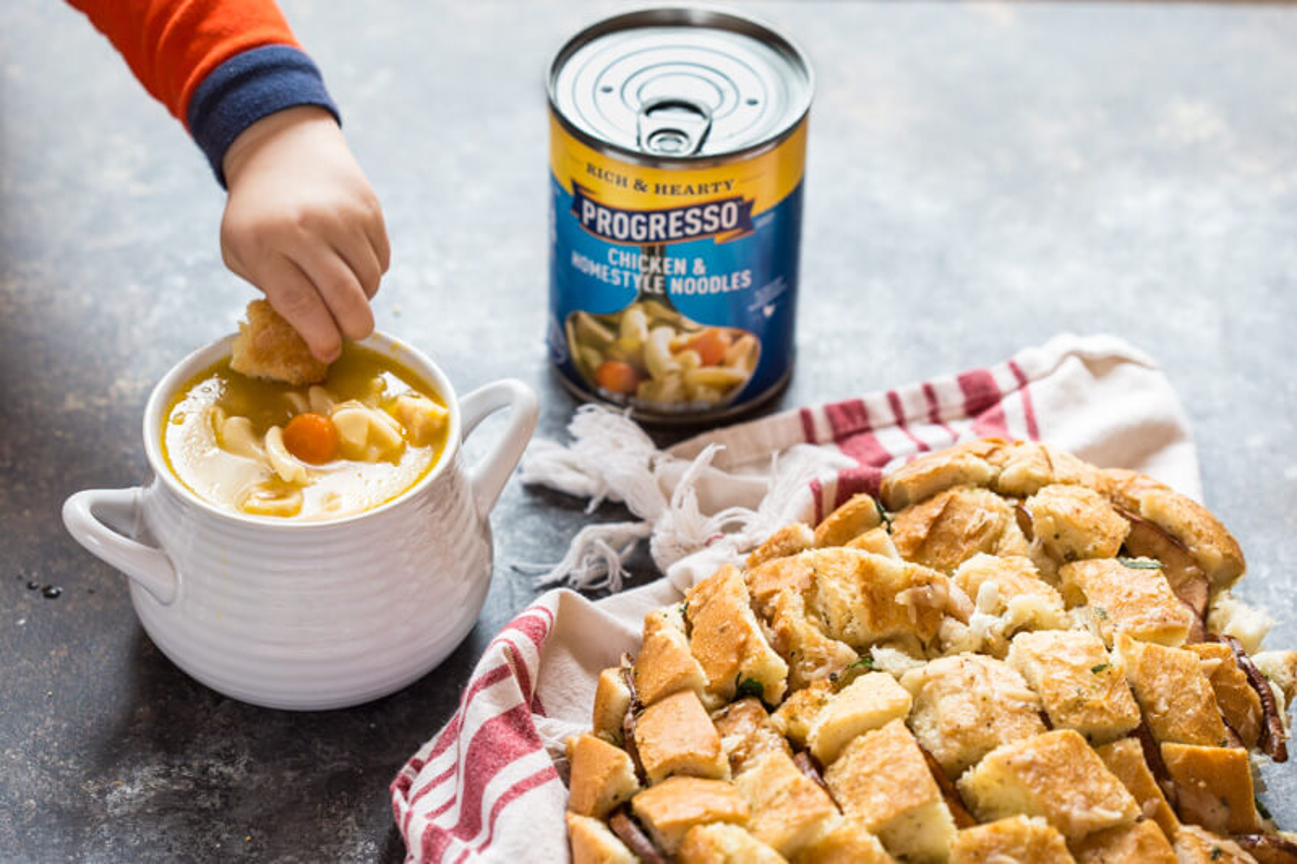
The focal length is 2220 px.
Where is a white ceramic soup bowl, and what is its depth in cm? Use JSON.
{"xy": [310, 571], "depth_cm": 68.1}
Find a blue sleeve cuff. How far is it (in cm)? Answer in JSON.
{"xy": [252, 96], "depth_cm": 76.6}
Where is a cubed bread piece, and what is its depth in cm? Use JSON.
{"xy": [1049, 785], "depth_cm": 63.5}
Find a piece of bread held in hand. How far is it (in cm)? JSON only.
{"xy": [273, 349], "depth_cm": 71.6}
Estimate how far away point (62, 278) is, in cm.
89.1
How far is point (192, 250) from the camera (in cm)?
90.9
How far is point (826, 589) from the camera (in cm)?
69.2
